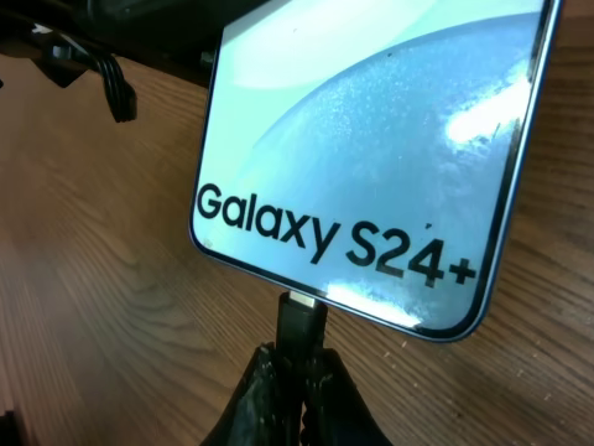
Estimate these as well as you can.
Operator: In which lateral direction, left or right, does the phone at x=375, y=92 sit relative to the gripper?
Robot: Should be right.
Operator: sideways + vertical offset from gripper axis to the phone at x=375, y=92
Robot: It's 1.3 cm right and 6.1 cm up.
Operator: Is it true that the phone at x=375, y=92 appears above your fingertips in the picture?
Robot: Yes.
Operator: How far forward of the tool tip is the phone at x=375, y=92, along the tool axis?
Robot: The phone at x=375, y=92 is 1.0 cm ahead.
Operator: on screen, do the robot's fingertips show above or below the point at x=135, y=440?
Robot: The robot's fingertips appear above the point at x=135, y=440 in the frame.
